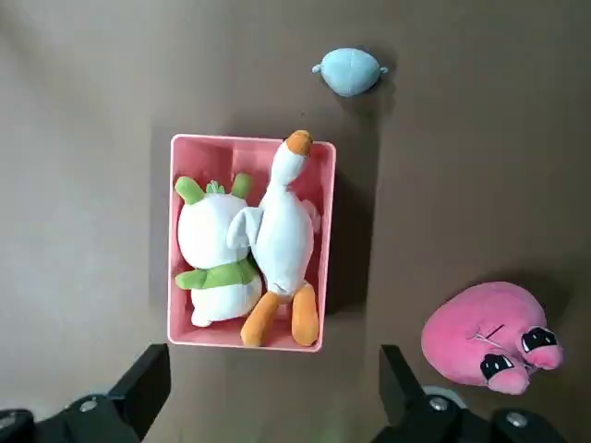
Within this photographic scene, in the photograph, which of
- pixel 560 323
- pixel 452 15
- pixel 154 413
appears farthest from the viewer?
pixel 560 323

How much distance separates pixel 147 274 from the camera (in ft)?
2.114

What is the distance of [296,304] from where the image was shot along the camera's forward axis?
579mm

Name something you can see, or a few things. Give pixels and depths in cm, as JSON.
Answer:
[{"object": "green scarf", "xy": [220, 275], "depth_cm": 54.0}]

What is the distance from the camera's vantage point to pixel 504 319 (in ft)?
1.727

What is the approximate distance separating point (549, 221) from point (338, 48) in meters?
0.474

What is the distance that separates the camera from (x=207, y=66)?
0.601 metres

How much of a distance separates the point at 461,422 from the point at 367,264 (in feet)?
1.817

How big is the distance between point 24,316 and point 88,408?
728 millimetres

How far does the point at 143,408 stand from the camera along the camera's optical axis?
0.116m

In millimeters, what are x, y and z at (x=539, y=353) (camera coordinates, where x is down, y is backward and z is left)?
(173, -467, -320)

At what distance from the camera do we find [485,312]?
21.45 inches

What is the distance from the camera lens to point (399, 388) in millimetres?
109

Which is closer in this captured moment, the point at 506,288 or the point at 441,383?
the point at 506,288

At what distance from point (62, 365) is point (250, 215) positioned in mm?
481

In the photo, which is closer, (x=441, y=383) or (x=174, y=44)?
(x=174, y=44)

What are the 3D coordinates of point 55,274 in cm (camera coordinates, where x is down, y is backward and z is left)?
(9.4, -64.6, 43.9)

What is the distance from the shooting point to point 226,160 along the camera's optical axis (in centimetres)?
61.5
